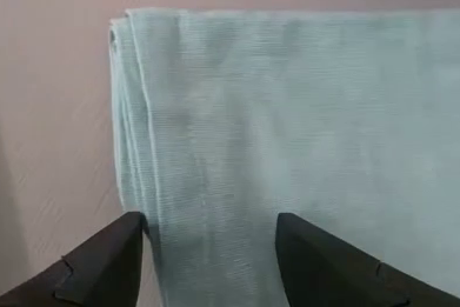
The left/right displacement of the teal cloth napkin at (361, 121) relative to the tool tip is 5.4 centimeters right.
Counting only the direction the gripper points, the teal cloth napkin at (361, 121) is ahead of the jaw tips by 3.5 centimeters.
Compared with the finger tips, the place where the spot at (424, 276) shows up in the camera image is lower.
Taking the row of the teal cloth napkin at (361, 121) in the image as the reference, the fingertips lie below it.
